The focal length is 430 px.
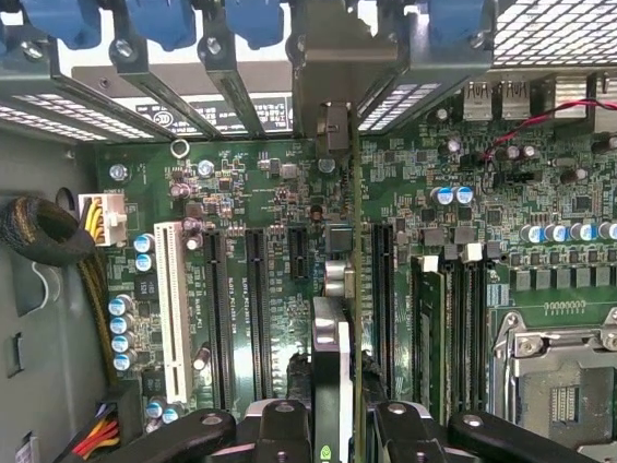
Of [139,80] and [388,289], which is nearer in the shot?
[139,80]

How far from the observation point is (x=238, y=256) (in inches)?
8.34

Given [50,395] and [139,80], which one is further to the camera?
[50,395]

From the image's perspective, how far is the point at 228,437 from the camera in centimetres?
9.2

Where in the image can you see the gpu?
(333, 336)

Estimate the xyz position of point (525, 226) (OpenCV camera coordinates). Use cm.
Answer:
(11.0, -0.2, 21.5)

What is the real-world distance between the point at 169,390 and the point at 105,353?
0.129ft

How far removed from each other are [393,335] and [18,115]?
7.03 inches

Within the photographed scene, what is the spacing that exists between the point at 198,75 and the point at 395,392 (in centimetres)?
17.7

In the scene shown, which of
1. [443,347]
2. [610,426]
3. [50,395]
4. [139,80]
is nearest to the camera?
[139,80]

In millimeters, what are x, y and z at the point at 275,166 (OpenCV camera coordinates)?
(-16, -31, 209)

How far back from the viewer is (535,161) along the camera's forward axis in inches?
8.37

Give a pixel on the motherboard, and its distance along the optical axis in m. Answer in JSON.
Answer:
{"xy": [269, 181], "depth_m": 0.210}

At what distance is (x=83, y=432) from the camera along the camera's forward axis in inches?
7.02

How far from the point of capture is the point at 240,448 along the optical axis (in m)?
0.091

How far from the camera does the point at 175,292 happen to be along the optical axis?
0.659ft

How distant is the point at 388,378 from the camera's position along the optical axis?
0.215m

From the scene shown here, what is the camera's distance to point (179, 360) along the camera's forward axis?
0.202m

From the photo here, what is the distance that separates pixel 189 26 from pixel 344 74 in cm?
4.1
